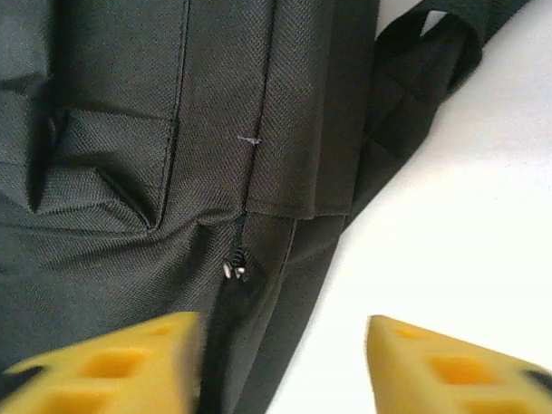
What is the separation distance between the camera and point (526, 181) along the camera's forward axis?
16.0 centimetres

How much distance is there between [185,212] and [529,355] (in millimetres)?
164

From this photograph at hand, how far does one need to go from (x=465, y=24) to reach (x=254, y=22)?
0.341 feet

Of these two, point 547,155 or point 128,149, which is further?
point 547,155

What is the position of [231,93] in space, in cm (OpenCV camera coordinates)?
(-1.4, -3.6, 11.2)

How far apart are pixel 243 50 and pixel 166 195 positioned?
0.053 m

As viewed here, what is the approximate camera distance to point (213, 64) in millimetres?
114

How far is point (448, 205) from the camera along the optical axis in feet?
0.577

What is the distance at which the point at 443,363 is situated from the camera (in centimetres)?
7.1

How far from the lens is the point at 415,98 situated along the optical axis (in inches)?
6.51

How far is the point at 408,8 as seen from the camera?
18.0 centimetres

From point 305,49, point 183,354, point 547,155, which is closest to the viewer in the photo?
point 183,354

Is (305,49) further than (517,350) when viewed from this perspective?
No

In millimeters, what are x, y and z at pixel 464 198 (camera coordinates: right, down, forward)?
(92, -4, 172)

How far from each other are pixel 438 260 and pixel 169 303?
0.428 feet

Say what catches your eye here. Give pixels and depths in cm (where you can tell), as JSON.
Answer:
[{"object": "small metal zip slider", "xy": [237, 272]}, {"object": "black strap", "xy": [416, 77], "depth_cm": 16.2}, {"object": "backpack", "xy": [108, 231]}]

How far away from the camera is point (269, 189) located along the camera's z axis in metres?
0.110

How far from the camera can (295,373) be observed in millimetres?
215
